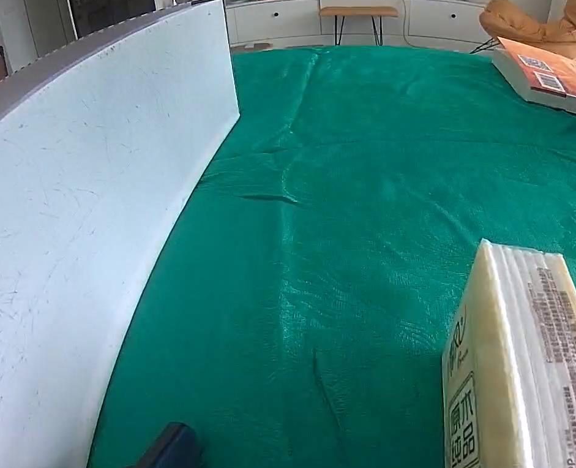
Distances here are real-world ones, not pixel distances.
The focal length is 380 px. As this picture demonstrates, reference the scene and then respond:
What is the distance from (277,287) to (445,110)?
205mm

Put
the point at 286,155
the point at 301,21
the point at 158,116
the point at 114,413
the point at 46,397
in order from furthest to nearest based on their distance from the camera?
the point at 301,21 > the point at 286,155 > the point at 158,116 > the point at 114,413 > the point at 46,397

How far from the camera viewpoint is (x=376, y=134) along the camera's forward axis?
23.7cm

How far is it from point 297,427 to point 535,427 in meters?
0.074

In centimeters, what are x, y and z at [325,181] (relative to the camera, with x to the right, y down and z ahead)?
(1.9, -2.8, 20.0)

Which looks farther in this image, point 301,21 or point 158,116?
point 301,21

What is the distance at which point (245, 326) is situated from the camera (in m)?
0.137

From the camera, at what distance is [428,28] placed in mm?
2196

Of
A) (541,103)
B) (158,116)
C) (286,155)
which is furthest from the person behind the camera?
(541,103)

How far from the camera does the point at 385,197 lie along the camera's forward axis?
0.184 m

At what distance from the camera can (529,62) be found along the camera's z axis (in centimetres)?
30.5

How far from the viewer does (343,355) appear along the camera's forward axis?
12.2 centimetres

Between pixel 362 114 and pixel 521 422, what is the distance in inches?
9.63

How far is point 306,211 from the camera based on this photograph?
0.599 ft

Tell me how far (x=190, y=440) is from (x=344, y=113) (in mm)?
237

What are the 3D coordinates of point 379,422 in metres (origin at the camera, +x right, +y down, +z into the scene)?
(0.027, 0.057, 0.101)

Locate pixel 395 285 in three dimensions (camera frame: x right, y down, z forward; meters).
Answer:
(0.042, 0.019, 0.142)

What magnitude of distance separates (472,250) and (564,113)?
0.240m

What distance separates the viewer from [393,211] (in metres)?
0.176

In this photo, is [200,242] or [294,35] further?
[294,35]

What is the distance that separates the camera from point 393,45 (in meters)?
2.322

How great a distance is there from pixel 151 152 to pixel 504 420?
170 mm

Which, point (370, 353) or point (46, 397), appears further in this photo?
point (370, 353)
